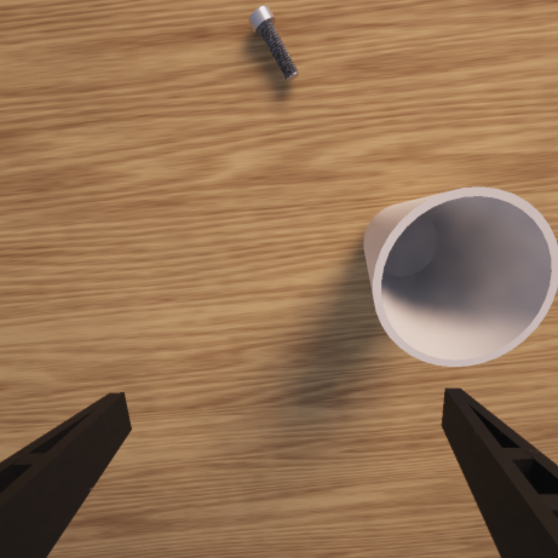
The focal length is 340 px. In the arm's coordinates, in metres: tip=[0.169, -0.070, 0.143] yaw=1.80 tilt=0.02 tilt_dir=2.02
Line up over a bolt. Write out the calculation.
Bolt: at (272, 40)
Spot straight below the gripper: (299, 279)
Gap right in the image ≈ -0.008 m
Gap up in the image ≈ 0.127 m
Image right, in the arm's axes = (cos(yaw), sin(yaw)) = (cos(1.80), sin(1.80)) = (-0.227, 0.974)
Image up, in the arm's axes = (-sin(yaw), cos(yaw)) = (-0.974, -0.227)
Move = gap right × image right + gap up × image up = -0.008 × (-0.227, 0.974) + 0.127 × (-0.974, -0.227) = (-0.122, -0.037) m
Goal = tip + move = (0.169, -0.070) + (-0.122, -0.037) = (0.047, -0.107) m
Length of the move = √((-0.122)² + (-0.037)²) = 0.127 m
Lined up already (within 0.02 m)? 0.127 ≥ 0.02, so no
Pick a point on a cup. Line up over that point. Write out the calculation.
Cup: at (461, 274)
Spot straight below the gripper: (299, 279)
Gap right in the image ≈ 0.086 m
Gap up in the image ≈ 0.011 m
Image right, in the arm's axes = (cos(yaw), sin(yaw)) = (cos(1.80), sin(1.80)) = (-0.227, 0.974)
Image up, in the arm's axes = (-sin(yaw), cos(yaw)) = (-0.974, -0.227)
Move = gap right × image right + gap up × image up = 0.086 × (-0.227, 0.974) + 0.011 × (-0.974, -0.227) = (-0.030, 0.081) m
Goal = tip + move = (0.169, -0.070) + (-0.030, 0.081) = (0.139, 0.011) m
Length of the move = √((-0.030)² + 0.081²) = 0.086 m
Lined up already (within 0.02 m)? 0.086 ≥ 0.02, so no
